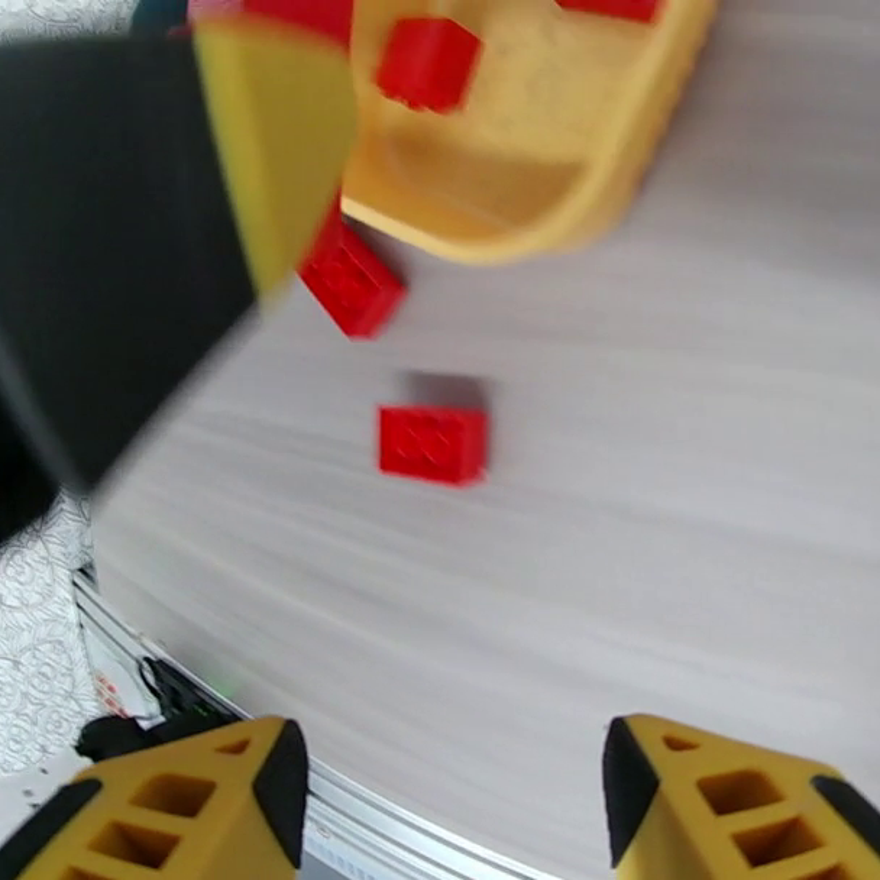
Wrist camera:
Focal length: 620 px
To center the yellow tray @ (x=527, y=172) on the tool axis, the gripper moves 25 millimetres right and 78 millimetres up.
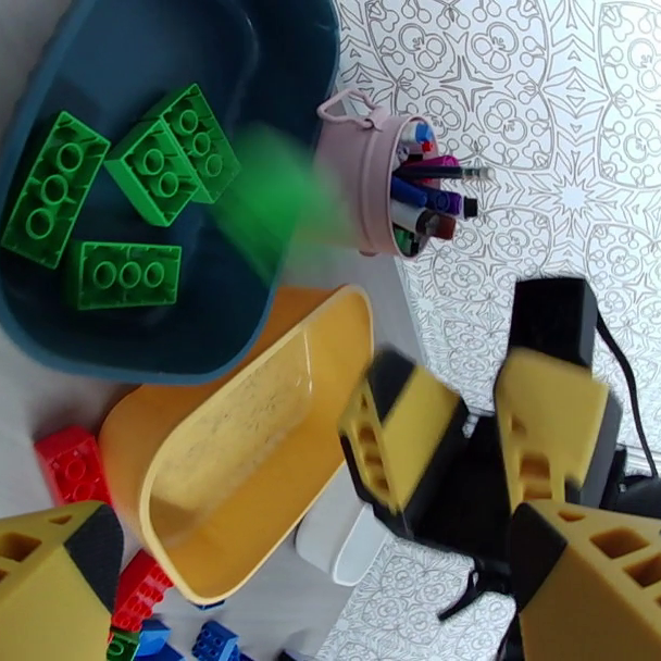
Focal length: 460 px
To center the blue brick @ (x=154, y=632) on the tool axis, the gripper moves 124 millimetres left and 282 millimetres down.
